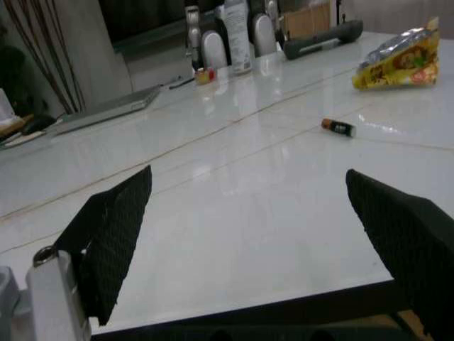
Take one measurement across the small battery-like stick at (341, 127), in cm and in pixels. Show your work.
True span ~ 4.0 cm
Opposite edges: (322, 122), (354, 131)
Span in the image = sqrt((354 - 322)**2 + (131 - 122)**2) = 33 px
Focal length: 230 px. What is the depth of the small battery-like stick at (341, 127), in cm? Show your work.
Depth = focal length * true span / span in the image = 230 * 4.0 / 33 = 27.9 cm
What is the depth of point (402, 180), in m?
0.20
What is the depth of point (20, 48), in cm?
223.4
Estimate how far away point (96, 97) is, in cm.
247.2
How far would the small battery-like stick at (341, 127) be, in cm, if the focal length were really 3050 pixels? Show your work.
Depth = focal length * true span / span in the image = 3050 * 4.0 / 33 = 369.7 cm
